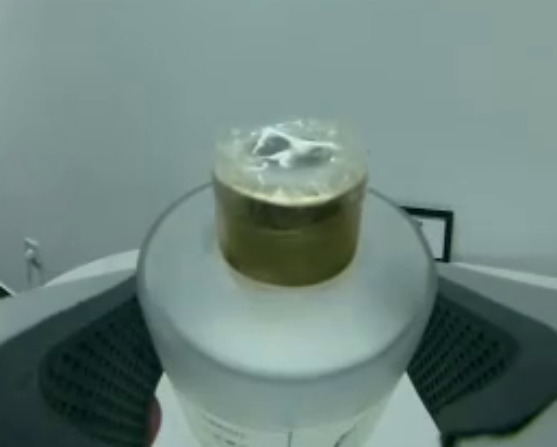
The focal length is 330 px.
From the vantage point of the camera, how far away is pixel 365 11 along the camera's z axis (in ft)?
1.844

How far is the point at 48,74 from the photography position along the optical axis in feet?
3.018

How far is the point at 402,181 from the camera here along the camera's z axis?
654 mm

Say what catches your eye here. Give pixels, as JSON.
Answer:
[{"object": "bottle", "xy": [285, 309]}]

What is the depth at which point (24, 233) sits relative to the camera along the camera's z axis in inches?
47.42

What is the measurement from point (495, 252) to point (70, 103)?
1246 millimetres

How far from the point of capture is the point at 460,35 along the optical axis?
0.519m

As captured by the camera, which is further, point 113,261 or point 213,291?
point 113,261

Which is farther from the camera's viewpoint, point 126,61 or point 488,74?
point 126,61

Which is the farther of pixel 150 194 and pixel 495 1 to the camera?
pixel 150 194

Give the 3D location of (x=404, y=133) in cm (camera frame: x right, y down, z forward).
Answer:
(25.8, -17.2, 62.2)

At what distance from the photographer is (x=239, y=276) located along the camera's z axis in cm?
7.3

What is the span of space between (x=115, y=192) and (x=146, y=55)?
0.416 m

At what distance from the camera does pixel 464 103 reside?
562 mm

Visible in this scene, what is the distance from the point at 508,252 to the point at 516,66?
0.385 metres

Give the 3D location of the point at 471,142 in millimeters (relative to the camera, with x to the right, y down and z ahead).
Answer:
(386, -142, 583)

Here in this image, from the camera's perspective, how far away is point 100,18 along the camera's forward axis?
30.79 inches

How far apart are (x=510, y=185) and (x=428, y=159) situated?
18.0 centimetres
